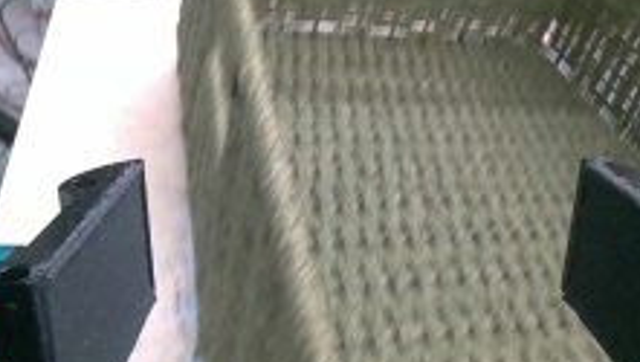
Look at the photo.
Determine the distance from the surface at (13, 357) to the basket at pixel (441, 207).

approximately 26.5 centimeters

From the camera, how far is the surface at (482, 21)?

approximately 44.4 centimeters

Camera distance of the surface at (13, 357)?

approximately 7.1 centimeters

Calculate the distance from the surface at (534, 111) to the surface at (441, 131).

approximately 7.1 centimeters

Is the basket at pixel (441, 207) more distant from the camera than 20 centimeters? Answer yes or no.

yes

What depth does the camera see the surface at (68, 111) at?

approximately 35.6 centimeters

